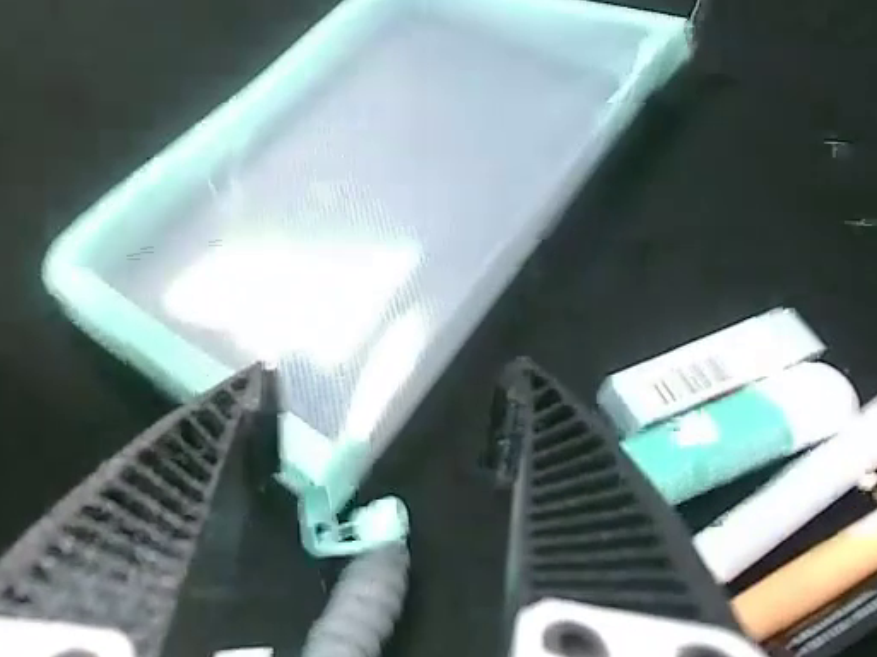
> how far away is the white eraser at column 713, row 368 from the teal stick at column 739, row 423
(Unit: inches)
approx. 0.7 in
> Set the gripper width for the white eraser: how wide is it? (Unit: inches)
approx. 0.7 in
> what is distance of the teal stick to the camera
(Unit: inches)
approx. 8.2 in
